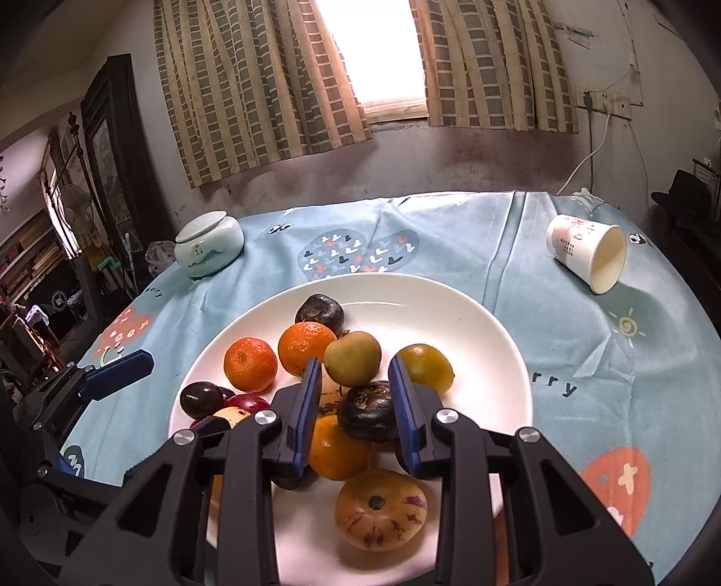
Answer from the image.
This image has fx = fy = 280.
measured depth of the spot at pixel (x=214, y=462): 0.064 metres
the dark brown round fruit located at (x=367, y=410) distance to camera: 0.117 metres
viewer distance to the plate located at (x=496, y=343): 0.172 metres
